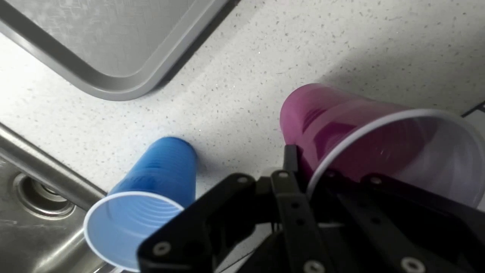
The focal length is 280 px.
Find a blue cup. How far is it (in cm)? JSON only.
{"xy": [154, 192], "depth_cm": 20.6}
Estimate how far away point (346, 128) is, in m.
0.12
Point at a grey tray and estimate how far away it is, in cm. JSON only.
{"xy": [111, 43], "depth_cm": 26.2}
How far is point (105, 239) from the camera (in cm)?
23.5
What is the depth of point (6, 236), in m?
0.54
